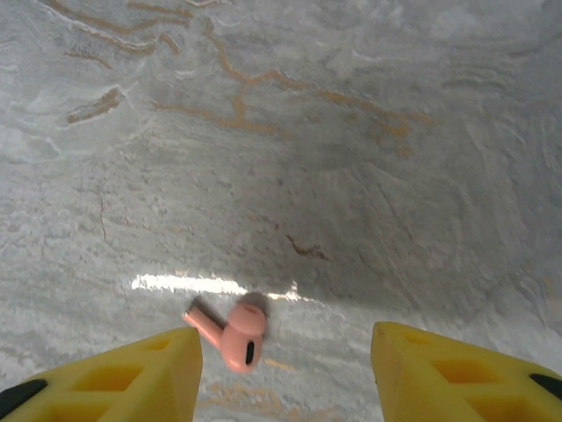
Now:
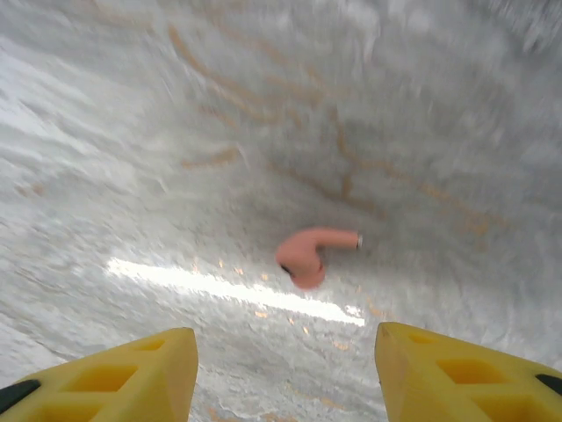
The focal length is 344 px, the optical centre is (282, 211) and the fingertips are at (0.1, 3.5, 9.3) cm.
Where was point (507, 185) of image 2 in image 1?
[421, 70]
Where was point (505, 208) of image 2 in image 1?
[424, 100]
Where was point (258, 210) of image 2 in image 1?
[153, 155]
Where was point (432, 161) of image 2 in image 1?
[328, 59]
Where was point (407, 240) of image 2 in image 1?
[318, 159]
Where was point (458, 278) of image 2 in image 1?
[387, 195]
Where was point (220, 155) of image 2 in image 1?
[104, 102]
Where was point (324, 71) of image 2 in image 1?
out of view
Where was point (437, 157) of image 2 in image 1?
[333, 53]
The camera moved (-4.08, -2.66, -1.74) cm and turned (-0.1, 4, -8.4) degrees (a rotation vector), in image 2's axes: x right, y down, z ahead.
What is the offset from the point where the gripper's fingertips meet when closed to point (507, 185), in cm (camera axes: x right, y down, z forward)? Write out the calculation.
Same point in image 1: (421, 70)
Lens distortion: small
With the camera's turn undone = (421, 70) rotated by (0.1, -4, 8.4) degrees = (412, 93)
Shift in x = 412 - 507 = -95 px
Pixels from centre = 412 - 282 = 130 px
Depth = (focal length * move right - pixels from centre * move ahead) / shift = (344 * (-4.08) - 130 * (-1.74)) / (-95) = (-1403.52 - (-226.2)) / (-95) = -1177.32 / (-95) = 12.4 cm
Right of the camera ≈ 8.3 cm
Down from the camera ≈ -1.0 cm
Offset = (right, down, depth) - fingertips = (8.3, -1.0, 12.4) - (0.1, 3.5, 9.3) = (8.2, -4.5, 3.1) cm
Is that point where the fingertips would close? no
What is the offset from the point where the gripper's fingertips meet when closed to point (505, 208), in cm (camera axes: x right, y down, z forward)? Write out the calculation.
Same point in image 1: (424, 100)
Lens distortion: small
With the camera's turn undone = (424, 100) rotated by (0.1, -4, 8.4) degrees = (411, 122)
Shift in x = 411 - 505 = -94 px
Pixels from centre = 411 - 282 = 129 px
Depth = (focal length * move right - pixels from centre * move ahead) / shift = (344 * (-4.08) - 129 * (-1.74)) / (-94) = (-1403.52 - (-224.46)) / (-94) = -1179.06 / (-94) = 12.5 cm
Right of the camera = (x - centre x) * depth / focal length = (505 - 282) * 12.5 / 344 = 8.1 cm
Down from the camera = (y - centre y) * depth / focal length = (208 - 211) * 12.5 / 344 = -0.1 cm
Offset = (right, down, depth) - fingertips = (8.1, -0.1, 12.5) - (0.1, 3.5, 9.3) = (8.0, -3.6, 3.2) cm
Is that point where the fingertips would close? no
